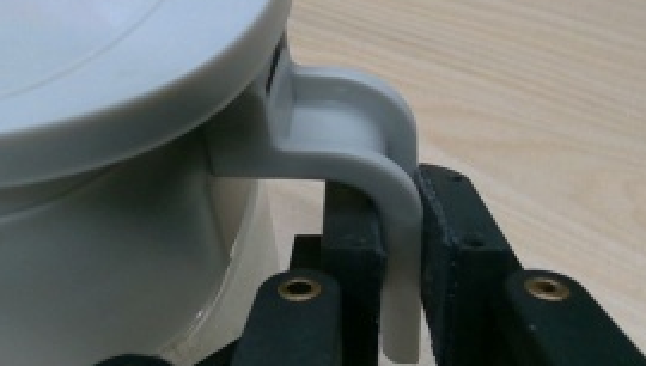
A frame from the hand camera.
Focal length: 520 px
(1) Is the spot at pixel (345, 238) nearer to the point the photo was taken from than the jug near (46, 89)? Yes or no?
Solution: No.
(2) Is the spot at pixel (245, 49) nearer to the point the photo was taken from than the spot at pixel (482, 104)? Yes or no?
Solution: Yes.
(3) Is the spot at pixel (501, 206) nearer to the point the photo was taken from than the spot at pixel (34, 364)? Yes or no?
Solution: No.
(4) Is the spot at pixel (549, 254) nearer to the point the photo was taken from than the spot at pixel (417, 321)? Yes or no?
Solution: No.
